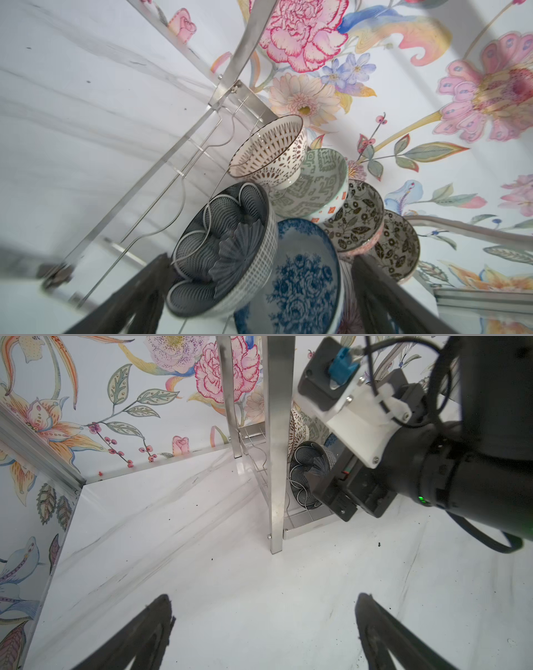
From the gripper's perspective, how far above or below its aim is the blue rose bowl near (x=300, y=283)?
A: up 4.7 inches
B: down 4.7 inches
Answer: B
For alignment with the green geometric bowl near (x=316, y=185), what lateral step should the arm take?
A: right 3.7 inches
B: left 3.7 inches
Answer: A
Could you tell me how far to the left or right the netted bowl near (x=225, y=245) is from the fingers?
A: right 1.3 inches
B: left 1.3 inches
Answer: B
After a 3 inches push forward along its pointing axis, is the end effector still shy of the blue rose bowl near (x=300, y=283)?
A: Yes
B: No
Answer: B
